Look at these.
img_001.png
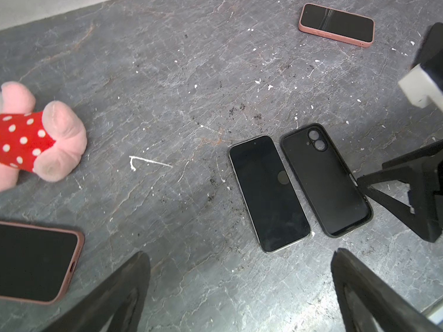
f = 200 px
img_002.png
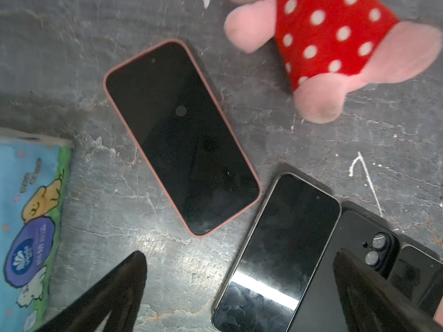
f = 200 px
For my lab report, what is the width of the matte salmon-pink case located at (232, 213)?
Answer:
~7.5 cm
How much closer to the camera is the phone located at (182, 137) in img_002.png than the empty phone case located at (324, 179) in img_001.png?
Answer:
12.2 cm
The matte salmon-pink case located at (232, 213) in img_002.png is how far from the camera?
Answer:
~17.7 cm
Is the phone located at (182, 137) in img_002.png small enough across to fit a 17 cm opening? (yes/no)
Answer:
Yes
